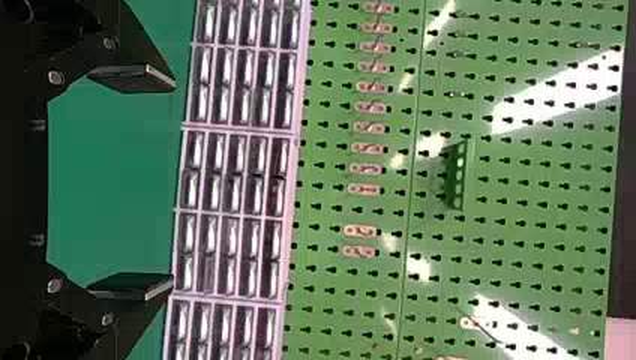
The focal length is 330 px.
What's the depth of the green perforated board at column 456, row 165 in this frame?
75.1 cm

